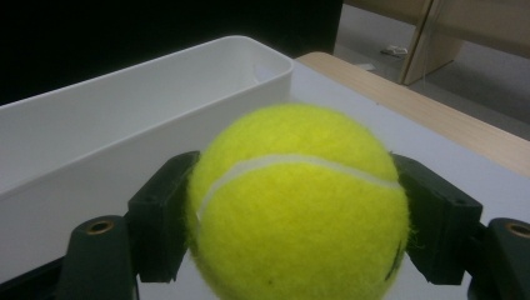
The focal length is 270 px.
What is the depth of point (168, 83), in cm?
25.7
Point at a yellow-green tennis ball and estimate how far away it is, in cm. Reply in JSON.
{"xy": [296, 204], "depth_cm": 4.9}
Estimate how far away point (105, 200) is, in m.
0.181
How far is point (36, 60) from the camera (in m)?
0.815
